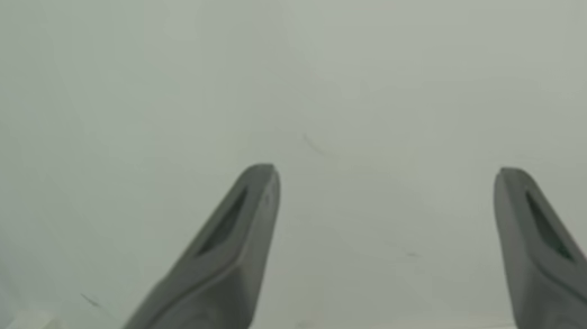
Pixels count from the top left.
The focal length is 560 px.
Out of the spot at x=475, y=309 and the spot at x=538, y=46, closest to the camera is the spot at x=538, y=46.
Out of the spot at x=224, y=66 and the spot at x=125, y=155, closest to the camera is the spot at x=224, y=66.
Out of the spot at x=438, y=18 and the spot at x=50, y=47, closest to the camera is the spot at x=438, y=18.
The real-world distance between the spot at x=98, y=202 and the spot at x=224, y=66 is approximately 0.32 m.
The picture puts the spot at x=98, y=202 at a depth of 0.85 m.
The estimated distance from the spot at x=438, y=18 to the spot at x=125, y=155 is 0.46 m.
